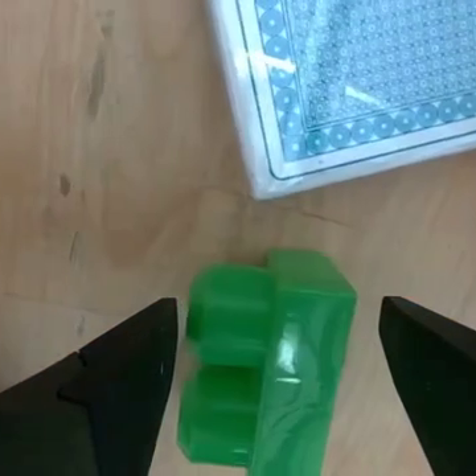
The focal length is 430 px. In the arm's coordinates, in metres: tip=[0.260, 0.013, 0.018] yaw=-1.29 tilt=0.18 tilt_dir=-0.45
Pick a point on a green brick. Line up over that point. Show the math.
Green brick: at (266, 356)
Where the gripper would land: (278, 311)
Gap right in the picture ≈ -0.005 m
Gap up in the picture ≈ -0.008 m
Picture right, in the arm's axes = (cos(yaw), sin(yaw)) = (cos(-1.29), sin(-1.29)) = (0.277, -0.961)
Picture up, in the arm's axes = (-sin(yaw), cos(yaw)) = (0.961, 0.277)
Move = gap right × picture right + gap up × picture up = -0.005 × (0.277, -0.961) + (-0.008) × (0.961, 0.277) = (-0.009, 0.003) m
New position = tip + move = (0.260, 0.013) + (-0.009, 0.003) = (0.251, 0.016) m
Distance to move = √((-0.009)² + 0.003²) = 0.009 m
Lined up already (within 0.02 m)? 0.009 < 0.02, so yes
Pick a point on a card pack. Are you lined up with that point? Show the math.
Card pack: at (407, 79)
Where the gripper would land: (278, 311)
Gap right in the picture ≈ 0.030 m
Gap up in the picture ≈ 0.057 m
Picture right, in the arm's axes = (cos(yaw), sin(yaw)) = (cos(-1.29), sin(-1.29)) = (0.277, -0.961)
Picture up, in the arm's axes = (-sin(yaw), cos(yaw)) = (0.961, 0.277)
Move = gap right × picture right + gap up × picture up = 0.030 × (0.277, -0.961) + 0.057 × (0.961, 0.277) = (0.063, -0.013) m
New position = tip + move = (0.260, 0.013) + (0.063, -0.013) = (0.323, 0.000) m
Distance to move = √(0.063² + (-0.013)²) = 0.064 m
Lined up (within 0.02 m)? 0.064 ≥ 0.02, so no
